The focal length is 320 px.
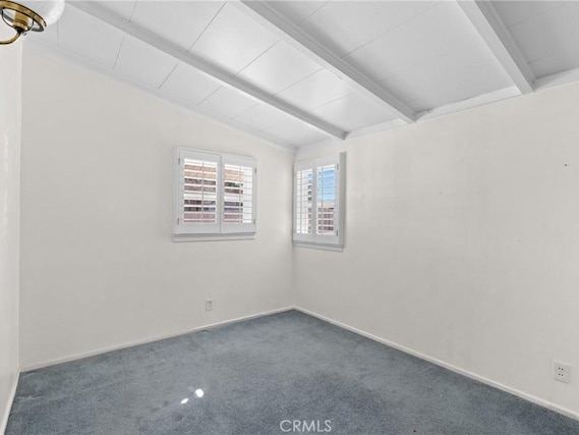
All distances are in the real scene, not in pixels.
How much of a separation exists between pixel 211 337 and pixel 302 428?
160 cm

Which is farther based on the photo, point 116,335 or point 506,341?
point 116,335

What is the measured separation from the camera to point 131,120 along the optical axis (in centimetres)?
296

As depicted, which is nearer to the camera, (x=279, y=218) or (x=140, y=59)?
(x=140, y=59)

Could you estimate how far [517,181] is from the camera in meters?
2.17

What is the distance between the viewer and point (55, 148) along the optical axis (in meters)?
2.59

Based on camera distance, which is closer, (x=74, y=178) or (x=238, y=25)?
(x=238, y=25)

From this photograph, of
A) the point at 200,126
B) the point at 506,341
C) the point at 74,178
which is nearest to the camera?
the point at 506,341

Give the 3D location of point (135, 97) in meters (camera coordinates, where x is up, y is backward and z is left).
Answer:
(1.12, -2.98, 1.43)

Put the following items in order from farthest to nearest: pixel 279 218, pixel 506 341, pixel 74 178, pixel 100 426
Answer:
pixel 279 218
pixel 74 178
pixel 506 341
pixel 100 426

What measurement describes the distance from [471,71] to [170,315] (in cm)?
328

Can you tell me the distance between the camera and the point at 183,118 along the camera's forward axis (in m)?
3.26

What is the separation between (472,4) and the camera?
4.82ft

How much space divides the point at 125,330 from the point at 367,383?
2.18 metres

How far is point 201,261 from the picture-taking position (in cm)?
340

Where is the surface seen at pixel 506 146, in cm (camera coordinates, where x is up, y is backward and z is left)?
(50, -222, -153)

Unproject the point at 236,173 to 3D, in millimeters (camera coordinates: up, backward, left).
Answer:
(496, -3611, 599)

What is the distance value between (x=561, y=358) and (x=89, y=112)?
393 centimetres

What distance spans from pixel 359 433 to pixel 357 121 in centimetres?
256

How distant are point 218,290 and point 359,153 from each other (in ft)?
7.01

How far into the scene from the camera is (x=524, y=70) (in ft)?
6.37

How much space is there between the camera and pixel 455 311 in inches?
98.8

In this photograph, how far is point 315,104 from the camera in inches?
113
